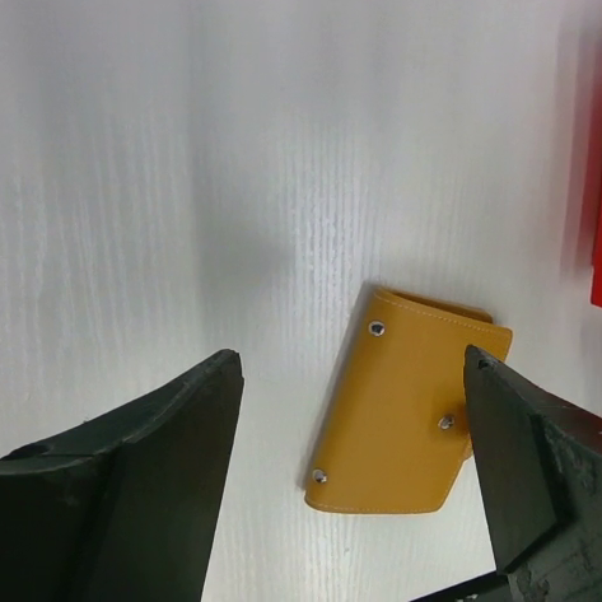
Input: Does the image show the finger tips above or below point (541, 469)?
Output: Above
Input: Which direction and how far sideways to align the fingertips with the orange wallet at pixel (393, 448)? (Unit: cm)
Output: Right: 2.0 centimetres
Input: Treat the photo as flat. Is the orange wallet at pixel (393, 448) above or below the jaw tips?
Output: Below
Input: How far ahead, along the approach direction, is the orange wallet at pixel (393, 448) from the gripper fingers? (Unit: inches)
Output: 0.5 inches
